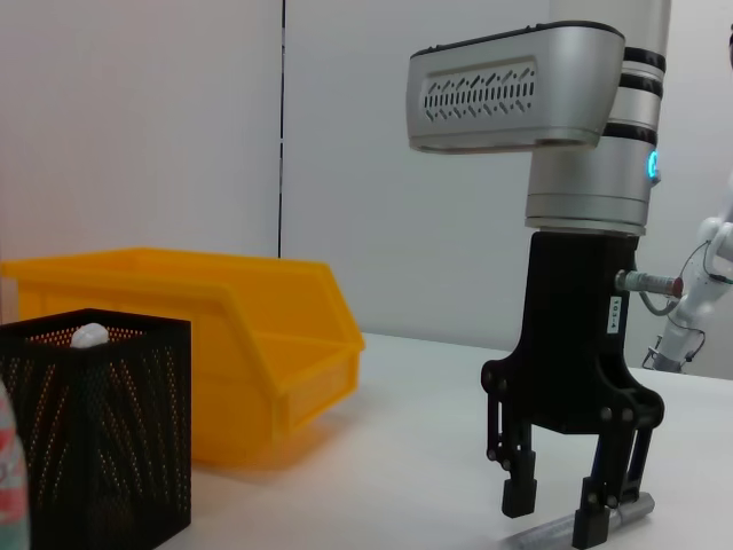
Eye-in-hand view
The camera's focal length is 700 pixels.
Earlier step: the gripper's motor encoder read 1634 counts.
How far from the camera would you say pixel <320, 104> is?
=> 0.854 metres
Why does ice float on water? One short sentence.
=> Ice floats because it is less dense than liquid water.
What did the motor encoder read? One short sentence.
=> The motor encoder read 1634 counts.
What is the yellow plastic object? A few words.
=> An open-fronted storage bin
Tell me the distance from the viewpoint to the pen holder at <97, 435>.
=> 0.305 metres
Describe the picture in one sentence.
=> A silver robot arm with a black gripper reaches down to a grey cylindrical object on a white table, with a yellow plastic container and a black mesh holder to the left.
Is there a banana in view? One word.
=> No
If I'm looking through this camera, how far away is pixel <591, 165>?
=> 0.289 metres
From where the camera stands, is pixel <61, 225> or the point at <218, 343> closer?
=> The point at <218, 343>
